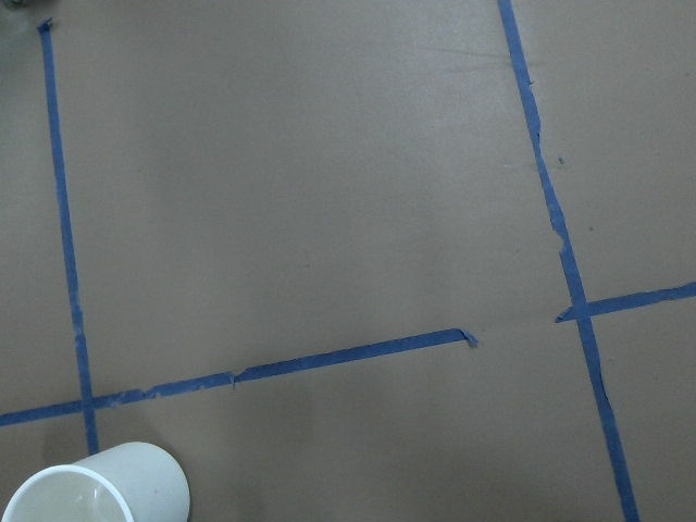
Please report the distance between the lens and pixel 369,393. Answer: Maybe 0.380 metres.
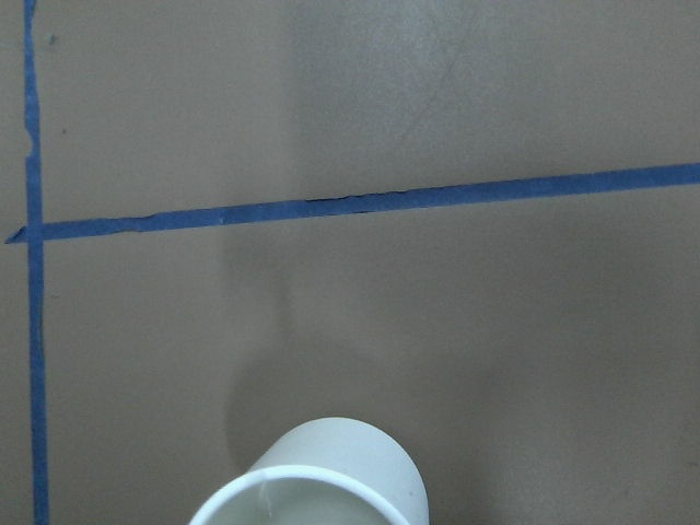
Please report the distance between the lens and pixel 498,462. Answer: Maybe 0.251 metres.
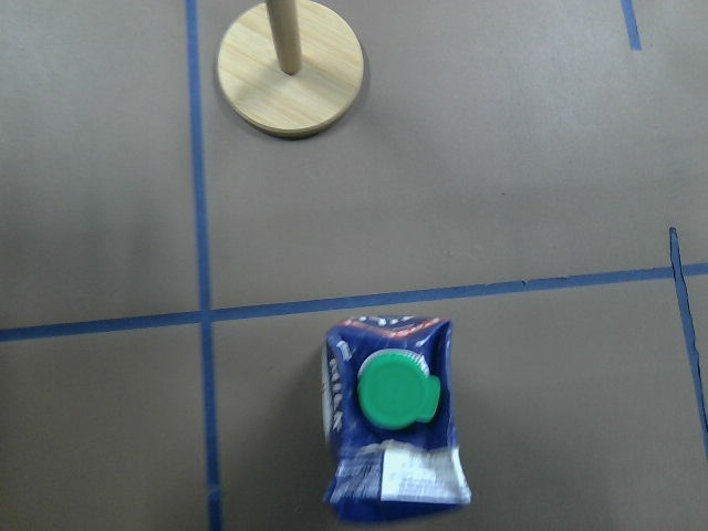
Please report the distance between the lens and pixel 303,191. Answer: Maybe 0.441 metres.
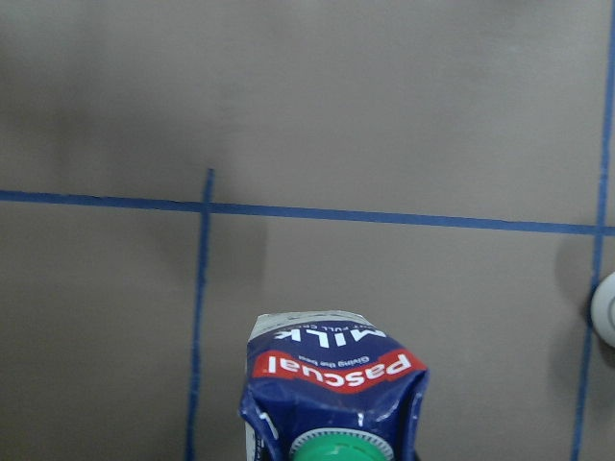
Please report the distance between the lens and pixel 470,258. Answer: Maybe 0.454 metres.
